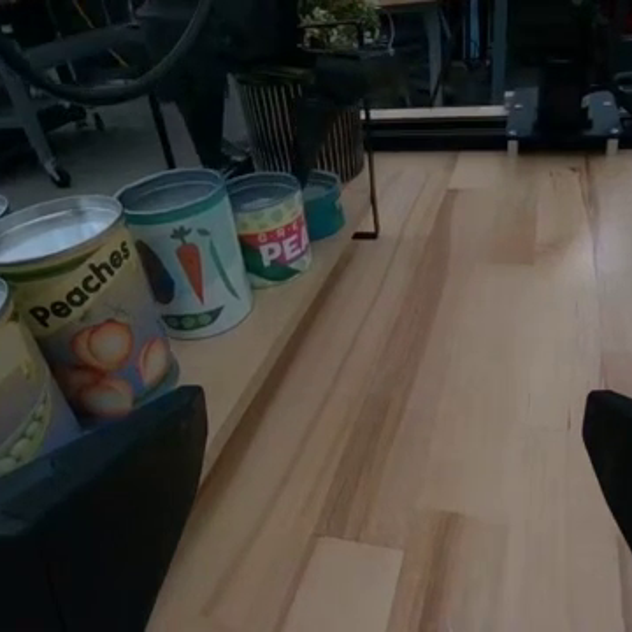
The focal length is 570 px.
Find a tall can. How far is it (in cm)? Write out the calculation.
Pixel: (265, 193)
Edges: (260, 172), (284, 282)
Span in pixels = √((284 - 260)² + (282 - 172)²) = 113 px
Physical span ≈ 7.6 cm
Distance = focal length · physical span / span in pixels = 570 · 7.6 / 113 = 38.3 cm
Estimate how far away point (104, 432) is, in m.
0.083
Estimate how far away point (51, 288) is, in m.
0.232
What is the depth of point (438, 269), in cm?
46.9
